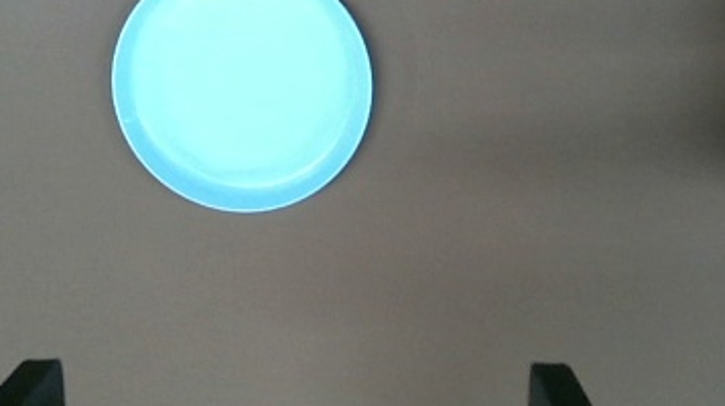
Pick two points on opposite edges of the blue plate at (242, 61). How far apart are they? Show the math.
Actual size ≈ 18.6 cm
Edges: (112, 84), (370, 84)
Apparent size = 370 − 112 = 258 px
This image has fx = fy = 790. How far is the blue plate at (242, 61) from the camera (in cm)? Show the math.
Distance from the camera = focal length × actual size / apparent size = 790 × 18.6 / 258 = 57.0 cm
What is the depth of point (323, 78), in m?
0.572
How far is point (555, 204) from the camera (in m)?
0.593
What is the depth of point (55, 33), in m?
0.577
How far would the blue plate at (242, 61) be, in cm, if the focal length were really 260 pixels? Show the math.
Distance from the camera = focal length × actual size / apparent size = 260 × 18.6 / 258 = 18.7 cm
